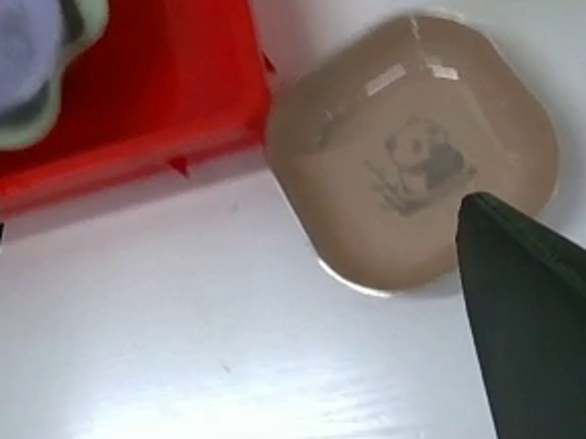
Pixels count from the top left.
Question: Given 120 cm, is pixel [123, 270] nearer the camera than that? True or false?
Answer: True

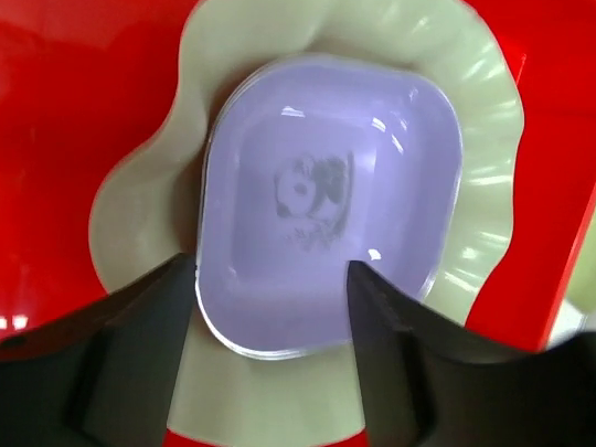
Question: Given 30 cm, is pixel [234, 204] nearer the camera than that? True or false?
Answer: True

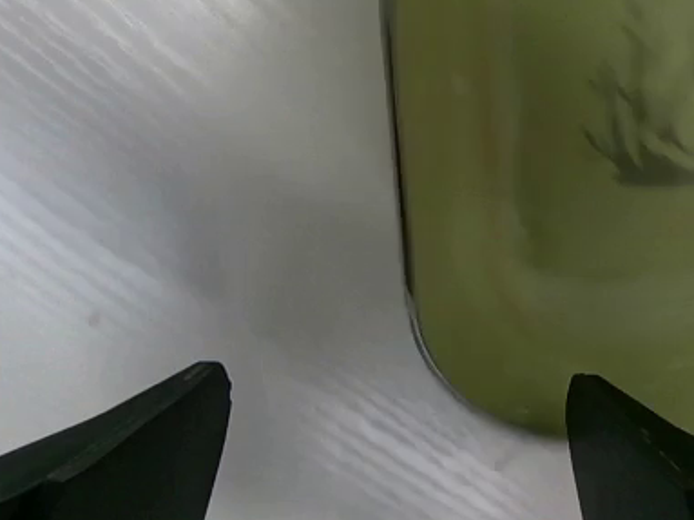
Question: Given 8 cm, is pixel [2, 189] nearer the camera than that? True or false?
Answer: False

